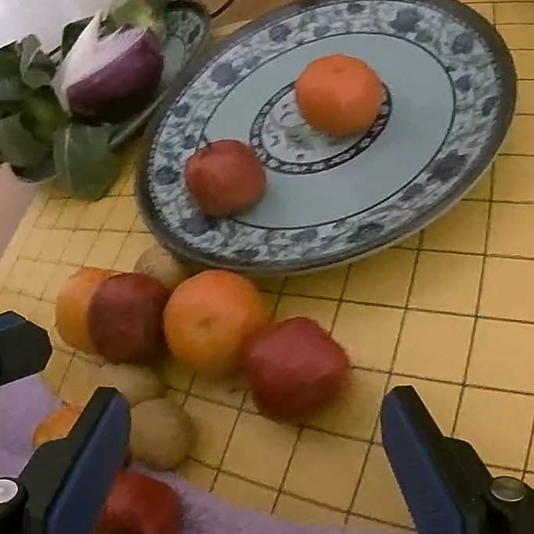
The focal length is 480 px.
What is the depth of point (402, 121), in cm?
18.5
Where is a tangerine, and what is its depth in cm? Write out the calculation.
Location: (81, 286)
Endpoints: (73, 346), (86, 267)
Size in the image = √((86 - 73)² + (346 - 267)²) = 80 px
Real size ≈ 3.2 cm
Distance = focal length × real size / size in the image = 480 × 3.2 / 80 = 19.2 cm
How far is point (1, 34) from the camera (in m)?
0.38
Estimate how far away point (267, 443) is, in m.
0.15
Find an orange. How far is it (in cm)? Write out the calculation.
Location: (215, 311)
Endpoints: (184, 363), (240, 276)
Size in the image = √((240 - 184)² + (363 - 276)²) = 103 px
Real size ≈ 3.3 cm
Distance = focal length × real size / size in the image = 480 × 3.3 / 103 = 15.4 cm
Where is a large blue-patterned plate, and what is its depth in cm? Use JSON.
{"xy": [337, 201], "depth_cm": 17.9}
